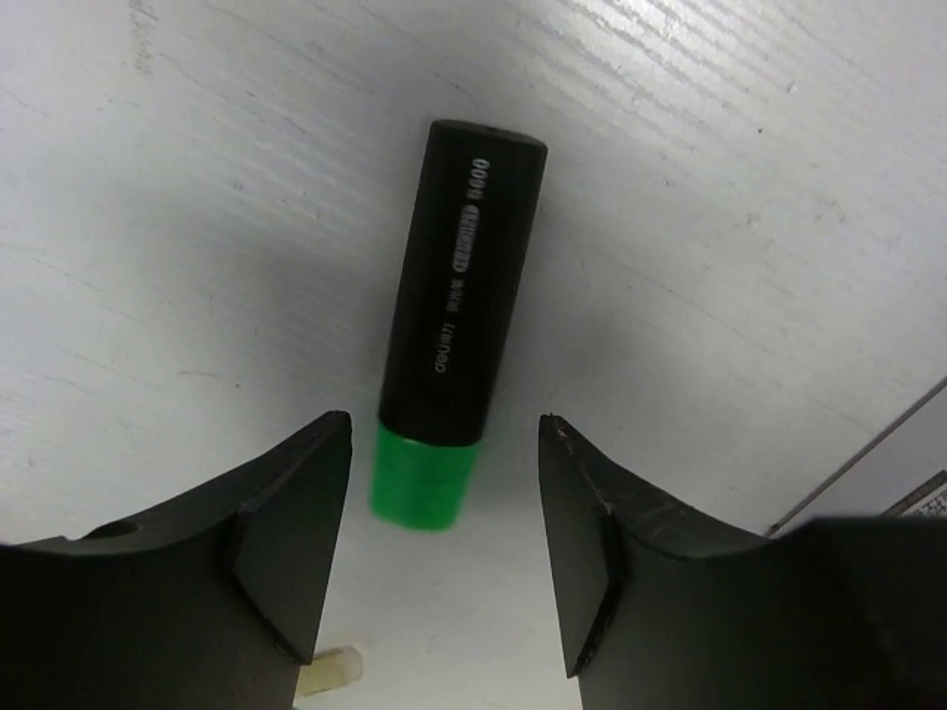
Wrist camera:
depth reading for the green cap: 15 centimeters
